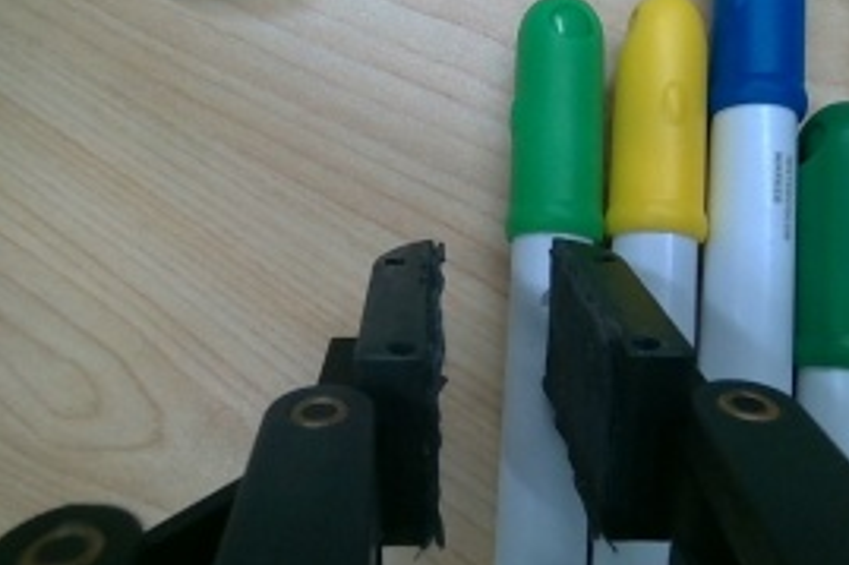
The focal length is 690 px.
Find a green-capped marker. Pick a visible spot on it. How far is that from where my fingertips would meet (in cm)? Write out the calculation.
Where the fingertips would meet: pixel (492, 289), depth ~ 11.2 cm
Green-capped marker: pixel (563, 48), depth ~ 12.4 cm
Forward = object depth - fingertip depth = 12.4 - 11.2 = 1.2 cm
Right of the fingertips ~ 1.4 cm
Down from the fingertips ~ -4.3 cm
Straight-line distance = sqrt(forward**2 + right**2 + down**2) = sqrt(1.2**2 + 1.4**2 + (-4.3)**2) = 4.7 cm
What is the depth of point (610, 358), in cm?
7.3
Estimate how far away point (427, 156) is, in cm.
13.6
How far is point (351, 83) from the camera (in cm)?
14.0
